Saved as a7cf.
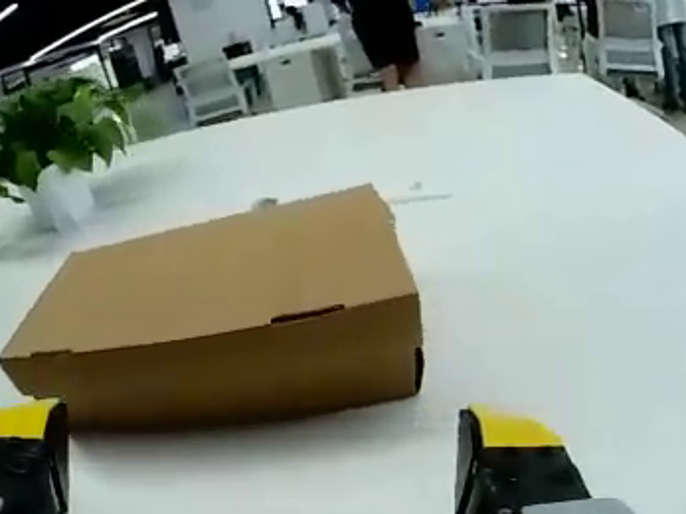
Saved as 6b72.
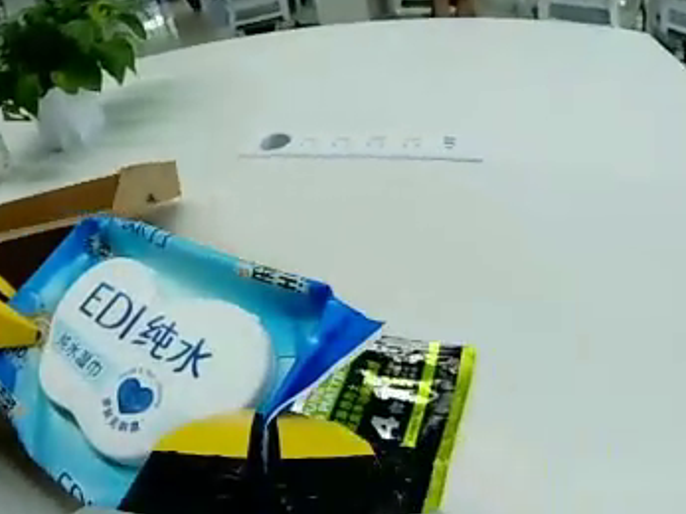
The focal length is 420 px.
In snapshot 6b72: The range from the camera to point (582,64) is 22.3 inches.
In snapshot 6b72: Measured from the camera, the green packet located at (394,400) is 9.6 inches away.
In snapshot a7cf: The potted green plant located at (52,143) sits 23.1 inches from the camera.
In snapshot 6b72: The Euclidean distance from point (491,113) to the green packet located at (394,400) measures 15.1 inches.
